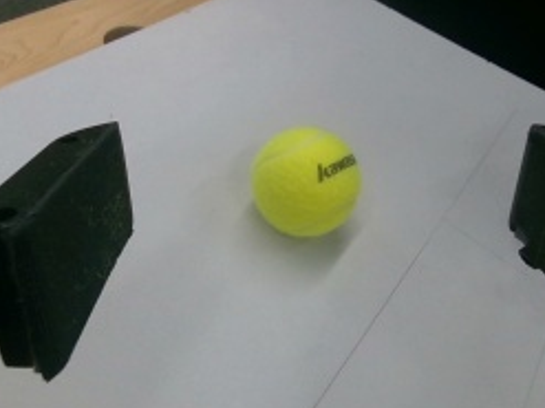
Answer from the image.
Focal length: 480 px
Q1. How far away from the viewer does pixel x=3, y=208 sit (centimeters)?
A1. 7.0 cm.

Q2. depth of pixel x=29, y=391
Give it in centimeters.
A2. 22.5 cm.

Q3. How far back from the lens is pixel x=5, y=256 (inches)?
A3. 2.6 in.

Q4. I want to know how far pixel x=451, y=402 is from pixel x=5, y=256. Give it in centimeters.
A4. 25.2 cm.

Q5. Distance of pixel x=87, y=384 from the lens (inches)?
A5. 9.1 in.

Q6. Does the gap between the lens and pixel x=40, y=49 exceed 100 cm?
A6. No.

